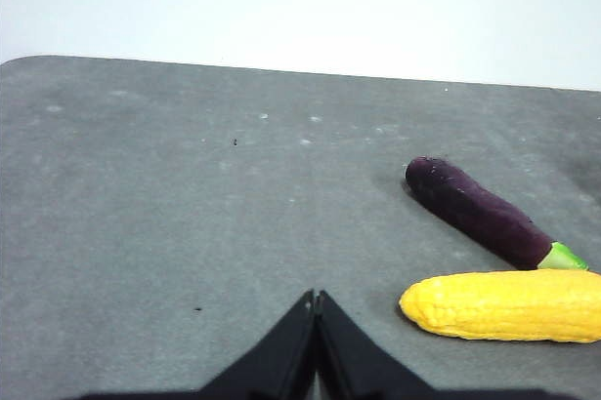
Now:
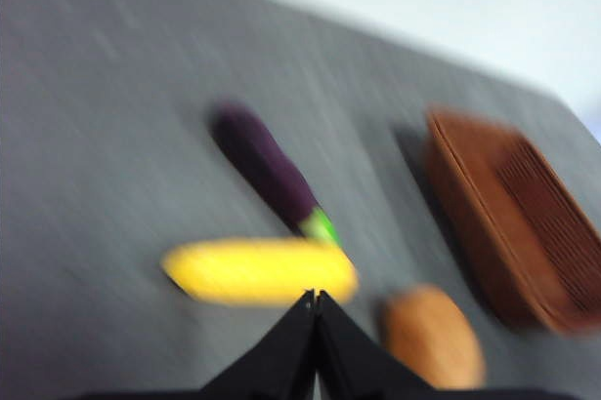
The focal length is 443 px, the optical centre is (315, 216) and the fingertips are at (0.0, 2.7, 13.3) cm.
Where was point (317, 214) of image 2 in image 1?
[554, 245]
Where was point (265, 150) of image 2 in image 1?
[467, 189]
